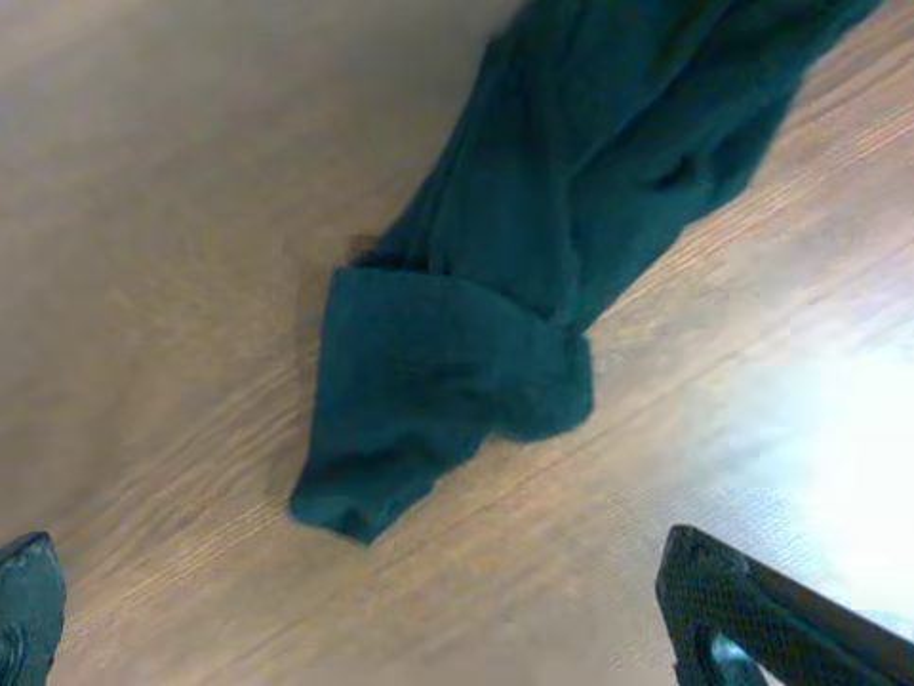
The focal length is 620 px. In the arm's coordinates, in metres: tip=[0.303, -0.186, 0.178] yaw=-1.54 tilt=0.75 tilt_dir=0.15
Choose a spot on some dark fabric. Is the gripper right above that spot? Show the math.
Dark fabric: pixel (627, 105)
Spot straight below the gripper: (406, 538)
Error right in the image ~ 0.108 m
Error up in the image ~ 0.201 m
Image right, in the arm's axes = (cos(yaw), sin(yaw)) = (cos(-1.54), sin(-1.54)) = (0.031, -1.000)
Image up, in the arm's axes = (-sin(yaw), cos(yaw)) = (1.000, 0.031)
Move = error right * image right + error up * image up = 0.108 * (0.031, -1.000) + 0.201 * (1.000, 0.031) = (0.204, -0.102) m
Goal = tip + move = (0.303, -0.186) + (0.204, -0.102) = (0.507, -0.288) m
Length of the move = sqrt(0.204**2 + (-0.102)**2) = 0.228 m
Lined up (within 0.02 m)? 0.228 >= 0.02, so no
